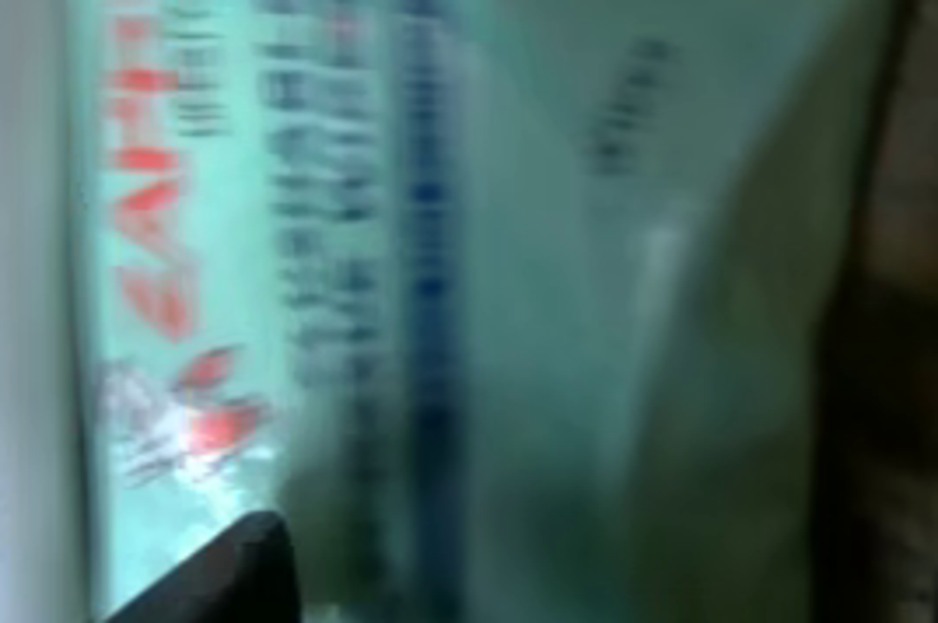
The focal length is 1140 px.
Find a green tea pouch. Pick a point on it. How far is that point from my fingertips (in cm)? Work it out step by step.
Where the fingertips would meet: at (613, 579), depth ≈ 9.5 cm
Green tea pouch: at (481, 15), depth ≈ 7.6 cm
Forward = object depth − fingertip depth = 7.6 − 9.5 = -1.9 cm
Right of the fingertips ≈ -0.9 cm
Down from the fingertips ≈ -4.5 cm
Distance = √(forward² + right² + down²) = √((-1.9)² + (-0.9)² + (-4.5)²) = 5.0 cm
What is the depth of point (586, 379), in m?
0.080
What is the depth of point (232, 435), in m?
0.091
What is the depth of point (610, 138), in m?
0.076
